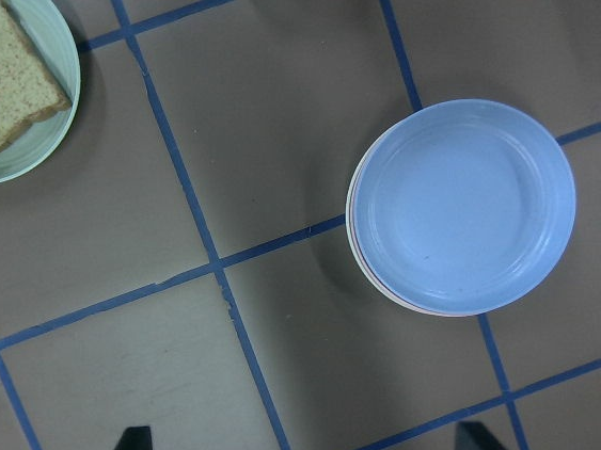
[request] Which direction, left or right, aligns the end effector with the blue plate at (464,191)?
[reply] right
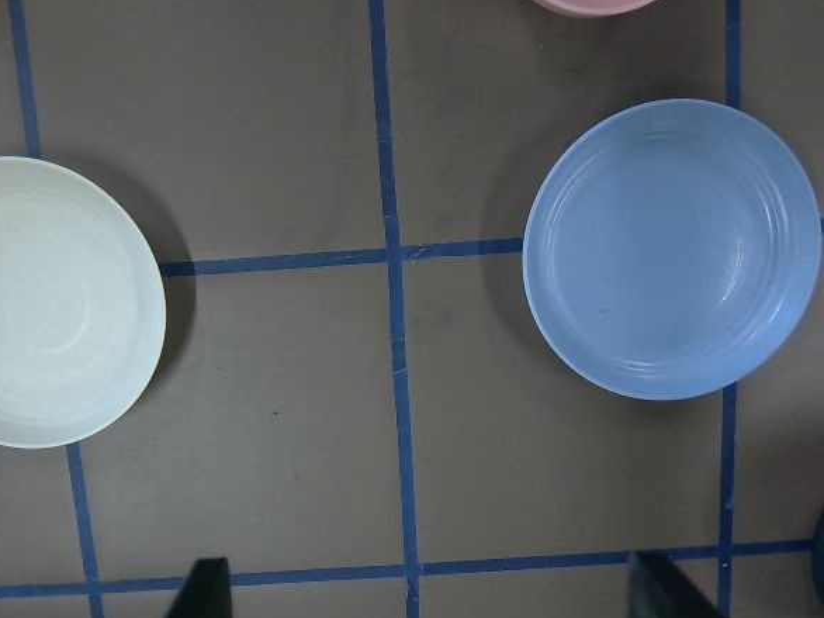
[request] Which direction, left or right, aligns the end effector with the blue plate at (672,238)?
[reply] right
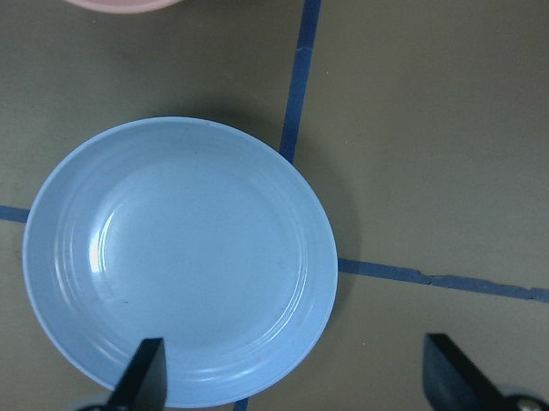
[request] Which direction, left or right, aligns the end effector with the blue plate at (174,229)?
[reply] left
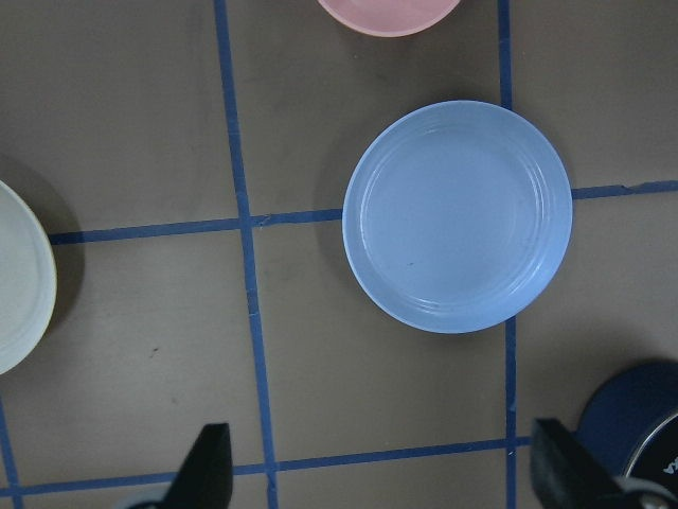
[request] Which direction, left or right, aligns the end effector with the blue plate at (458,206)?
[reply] right
